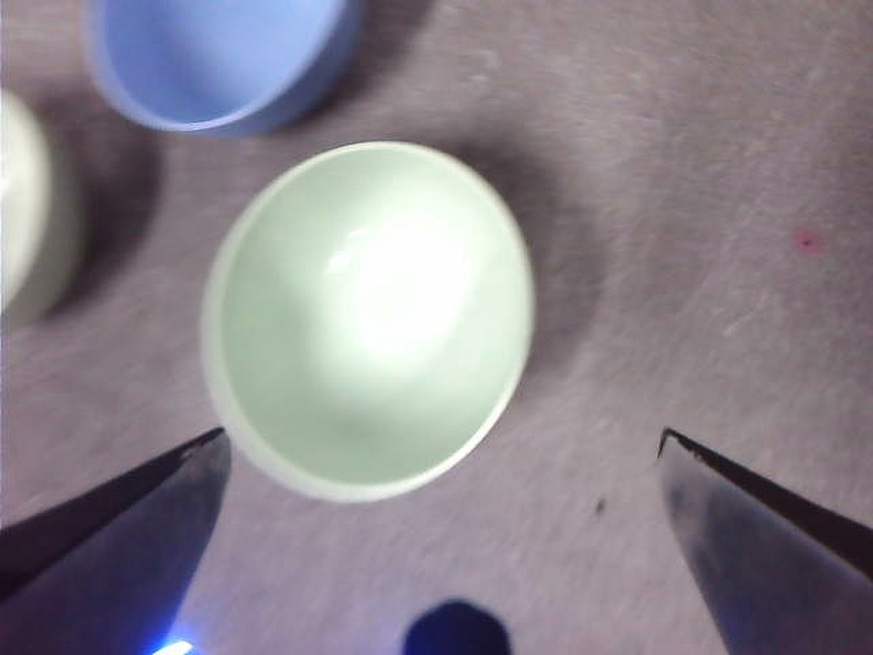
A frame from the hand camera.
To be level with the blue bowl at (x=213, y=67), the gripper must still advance 239 mm.
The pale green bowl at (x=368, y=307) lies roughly 165 mm from the fingertips.
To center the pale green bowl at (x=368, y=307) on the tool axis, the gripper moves 37 mm left and 25 mm down.
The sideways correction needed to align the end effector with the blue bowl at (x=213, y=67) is 123 mm left.
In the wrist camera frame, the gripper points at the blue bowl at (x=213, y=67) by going up.
